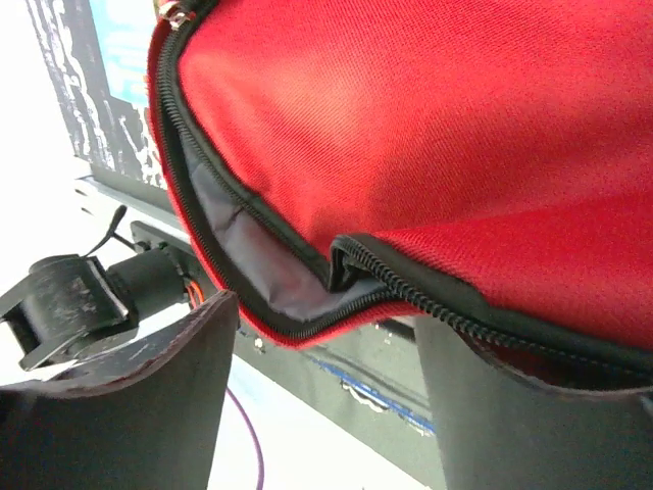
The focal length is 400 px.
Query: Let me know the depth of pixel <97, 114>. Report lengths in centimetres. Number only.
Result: 43.6
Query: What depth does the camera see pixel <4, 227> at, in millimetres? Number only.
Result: 541
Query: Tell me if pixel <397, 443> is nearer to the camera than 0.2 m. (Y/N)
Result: N
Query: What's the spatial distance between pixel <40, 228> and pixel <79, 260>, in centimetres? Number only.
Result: 30.6
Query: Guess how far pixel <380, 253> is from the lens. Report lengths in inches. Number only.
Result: 4.3
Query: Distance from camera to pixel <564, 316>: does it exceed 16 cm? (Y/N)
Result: N
